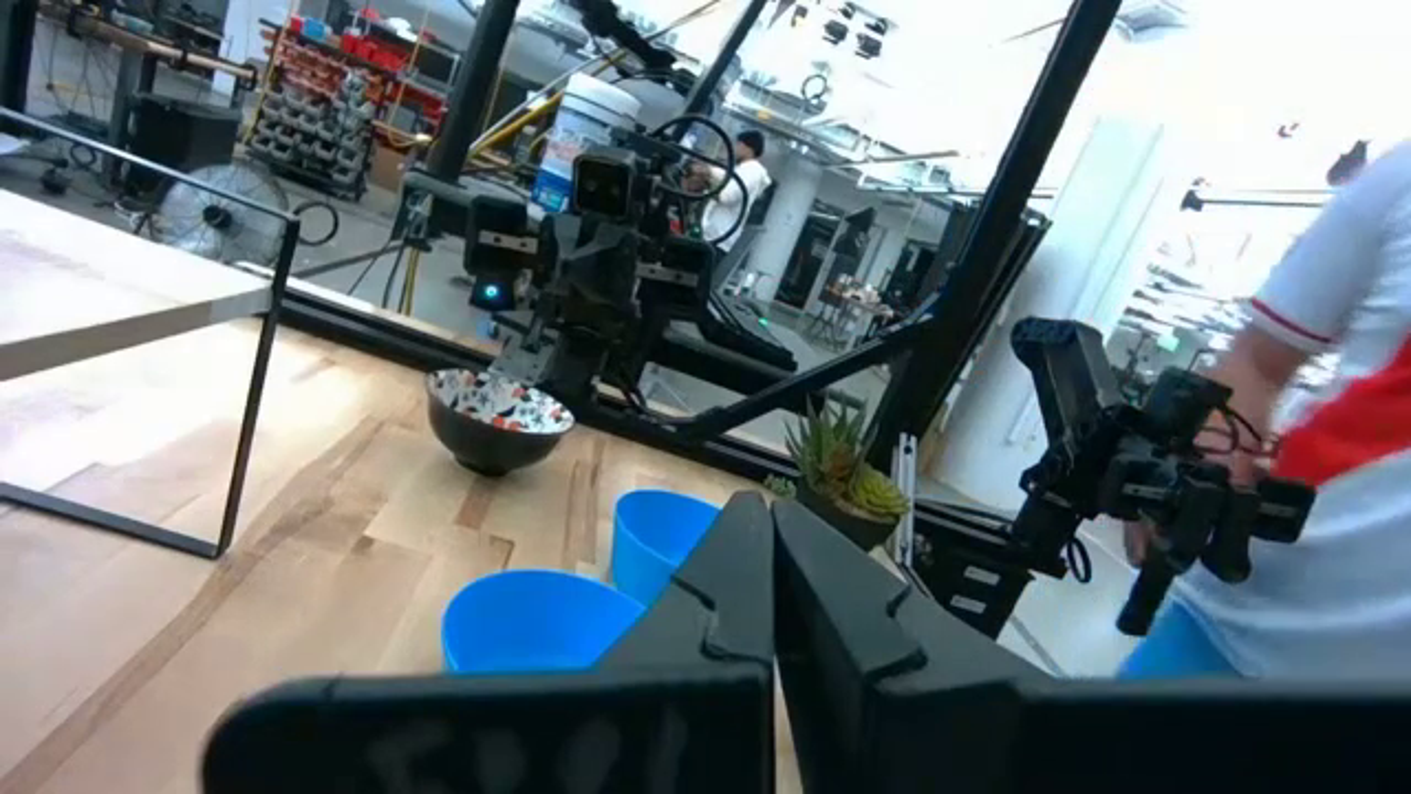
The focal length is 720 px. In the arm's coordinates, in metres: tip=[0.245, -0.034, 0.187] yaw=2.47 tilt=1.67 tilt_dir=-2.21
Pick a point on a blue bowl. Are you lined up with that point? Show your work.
Blue bowl: pixel (532, 620)
Spot straight below the gripper: below the image
Gap right in the image ~ -0.041 m
Gap up in the image ~ 0.268 m
Image right, in the arm's axes = (cos(yaw), sin(yaw)) = (cos(2.47), sin(2.47)) = (-0.783, 0.622)
Image up, in the arm's axes = (-sin(yaw), cos(yaw)) = (-0.622, -0.783)
Move = gap right * image right + gap up * image up = -0.041 * (-0.783, 0.622) + 0.268 * (-0.622, -0.783) = (-0.135, -0.235) m
Goal = tip + move = (0.245, -0.034) + (-0.135, -0.235) = (0.110, -0.269) m
Distance to move = sqrt((-0.135)**2 + (-0.235)**2) = 0.271 m
Lined up (within 0.02 m)? 0.271 >= 0.02, so no
